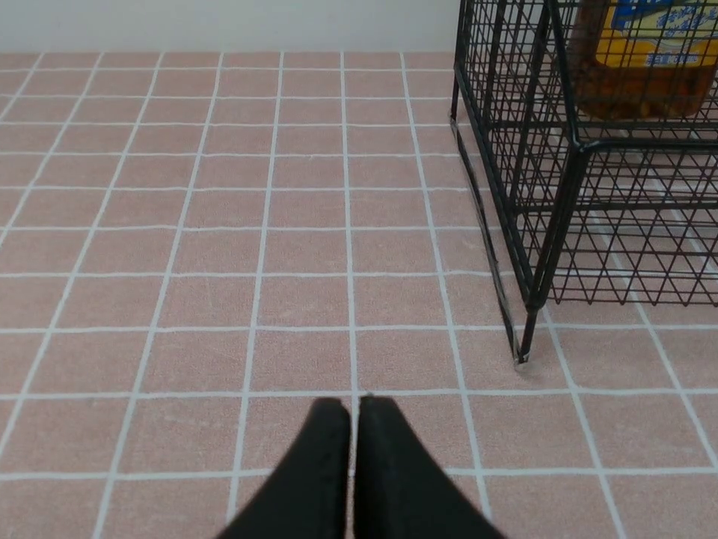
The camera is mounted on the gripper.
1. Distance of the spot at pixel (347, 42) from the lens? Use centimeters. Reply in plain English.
The distance from the camera to the spot at pixel (347, 42) is 57.6 cm.
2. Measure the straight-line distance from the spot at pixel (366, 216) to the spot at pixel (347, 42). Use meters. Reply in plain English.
The distance separating the spot at pixel (366, 216) and the spot at pixel (347, 42) is roughly 0.233 m.
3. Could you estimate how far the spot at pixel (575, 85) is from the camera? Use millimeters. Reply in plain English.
From the lens, the spot at pixel (575, 85) is about 406 mm away.
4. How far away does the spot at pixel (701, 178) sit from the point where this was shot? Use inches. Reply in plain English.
Looking through the camera, the spot at pixel (701, 178) is about 16.8 in away.
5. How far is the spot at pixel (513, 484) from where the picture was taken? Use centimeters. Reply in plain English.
From where the picture was taken, the spot at pixel (513, 484) is about 27.5 cm away.
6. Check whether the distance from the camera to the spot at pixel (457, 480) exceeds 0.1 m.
yes
